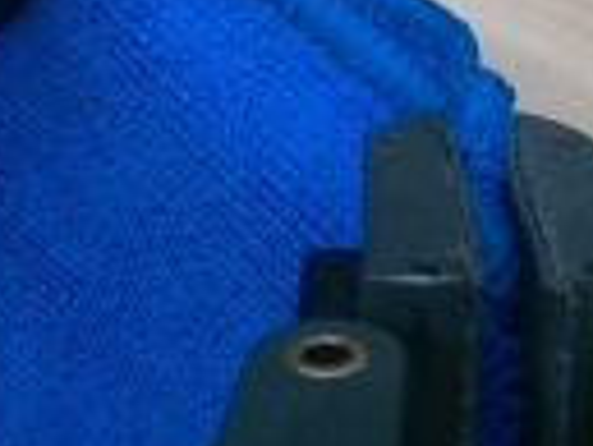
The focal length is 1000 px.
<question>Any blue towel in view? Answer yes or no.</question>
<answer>yes</answer>
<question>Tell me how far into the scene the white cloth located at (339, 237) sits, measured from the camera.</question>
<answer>not in view</answer>
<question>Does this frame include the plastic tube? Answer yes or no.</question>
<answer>no</answer>
